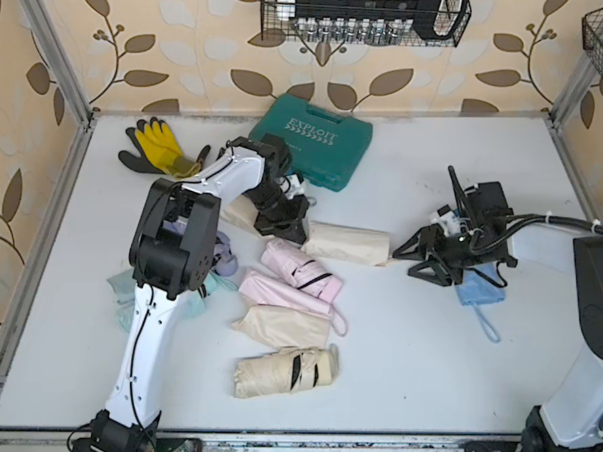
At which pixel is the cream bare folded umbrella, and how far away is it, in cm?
(287, 369), 80.5 cm
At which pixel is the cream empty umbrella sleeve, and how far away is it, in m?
(284, 323), 0.882 m
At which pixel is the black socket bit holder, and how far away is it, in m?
(439, 5), 0.852 m
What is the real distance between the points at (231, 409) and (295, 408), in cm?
10.3
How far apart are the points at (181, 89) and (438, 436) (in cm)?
89.4
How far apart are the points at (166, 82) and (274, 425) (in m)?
0.781
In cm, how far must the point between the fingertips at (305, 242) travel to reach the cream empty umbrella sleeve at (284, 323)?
18.0
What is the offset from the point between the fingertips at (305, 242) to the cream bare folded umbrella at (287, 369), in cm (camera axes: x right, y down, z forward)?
-3.4, 17.3, -20.2
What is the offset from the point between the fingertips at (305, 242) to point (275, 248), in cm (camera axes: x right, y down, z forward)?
-6.0, 0.2, -6.1
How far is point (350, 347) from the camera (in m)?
0.884
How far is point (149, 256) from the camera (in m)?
0.631
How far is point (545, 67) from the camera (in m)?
1.150
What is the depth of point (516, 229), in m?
0.685
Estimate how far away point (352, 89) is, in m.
1.213
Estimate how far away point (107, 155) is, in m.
1.170
